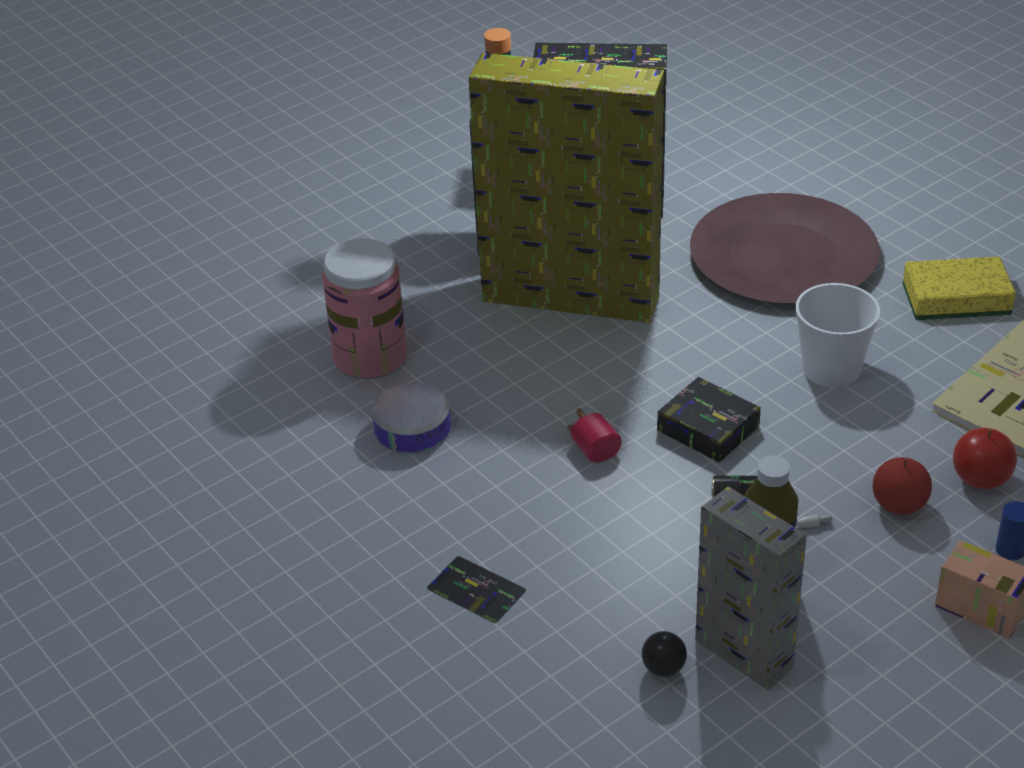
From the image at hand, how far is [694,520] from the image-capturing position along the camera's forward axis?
5.921 feet

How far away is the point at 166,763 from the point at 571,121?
801 mm

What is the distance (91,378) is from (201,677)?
1.608ft

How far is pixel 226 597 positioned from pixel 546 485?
35.5 centimetres

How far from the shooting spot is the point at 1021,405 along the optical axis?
1903mm

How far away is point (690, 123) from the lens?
94.01 inches

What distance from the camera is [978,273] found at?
2052mm

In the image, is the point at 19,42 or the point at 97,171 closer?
the point at 97,171

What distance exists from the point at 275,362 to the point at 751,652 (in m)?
0.699

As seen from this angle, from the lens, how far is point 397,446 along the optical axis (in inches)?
74.45

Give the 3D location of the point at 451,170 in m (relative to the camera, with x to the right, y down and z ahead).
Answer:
(-0.080, -0.284, 2.322)

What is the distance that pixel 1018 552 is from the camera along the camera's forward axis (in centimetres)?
173.8

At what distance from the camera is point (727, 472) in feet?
6.094

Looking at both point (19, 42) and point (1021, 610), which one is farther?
point (19, 42)

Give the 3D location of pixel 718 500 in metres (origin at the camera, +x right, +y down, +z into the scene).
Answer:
(0.186, 0.105, 1.569)

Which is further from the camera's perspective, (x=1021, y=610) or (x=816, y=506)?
(x=816, y=506)

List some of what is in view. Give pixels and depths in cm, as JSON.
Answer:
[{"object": "jar", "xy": [364, 307], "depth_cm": 192.7}, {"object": "sponge", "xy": [958, 288], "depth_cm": 203.2}]

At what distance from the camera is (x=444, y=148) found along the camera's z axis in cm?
236.3
